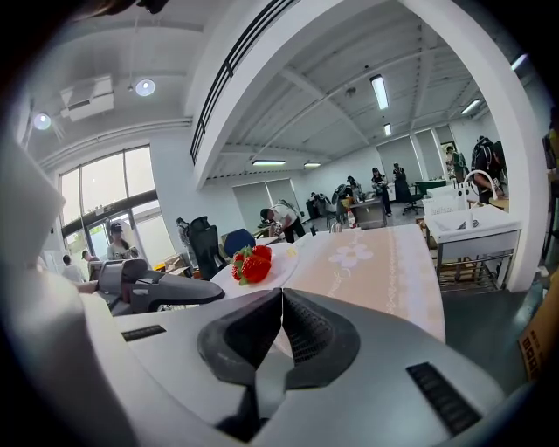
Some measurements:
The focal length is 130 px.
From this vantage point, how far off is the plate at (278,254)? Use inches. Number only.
7.3
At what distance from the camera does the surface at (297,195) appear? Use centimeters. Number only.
577.2
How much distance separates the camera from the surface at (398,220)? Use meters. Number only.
2.789
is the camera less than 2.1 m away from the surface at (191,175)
Nope
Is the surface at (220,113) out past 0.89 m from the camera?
Yep
